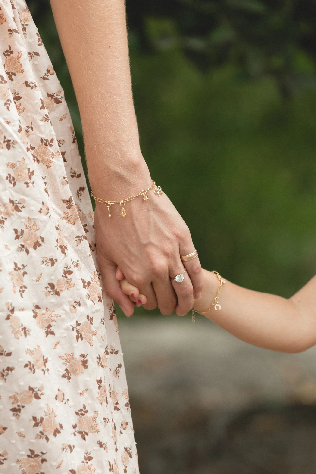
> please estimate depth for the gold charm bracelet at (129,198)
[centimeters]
67.4 cm
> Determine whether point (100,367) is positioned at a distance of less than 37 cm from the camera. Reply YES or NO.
NO
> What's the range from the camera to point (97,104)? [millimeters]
660 mm
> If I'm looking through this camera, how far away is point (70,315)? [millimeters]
623 mm
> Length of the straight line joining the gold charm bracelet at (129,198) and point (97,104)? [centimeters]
9.1 cm
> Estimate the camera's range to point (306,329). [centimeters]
84.4 cm
